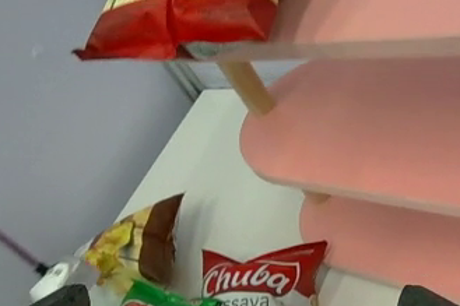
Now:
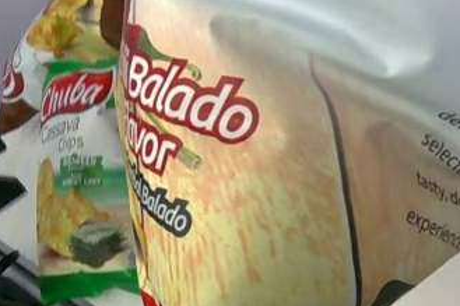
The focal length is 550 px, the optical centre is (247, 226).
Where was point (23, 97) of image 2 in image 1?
out of view
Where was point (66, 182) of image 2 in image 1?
out of view
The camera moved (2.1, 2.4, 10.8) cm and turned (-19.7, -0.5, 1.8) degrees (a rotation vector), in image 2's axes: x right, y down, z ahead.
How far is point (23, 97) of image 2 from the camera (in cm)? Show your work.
Match in image 1: out of view, so can't triangulate
Depth ≈ 69.3 cm
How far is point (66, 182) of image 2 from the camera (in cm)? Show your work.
Match in image 1: out of view, so can't triangulate
Depth ≈ 53.1 cm
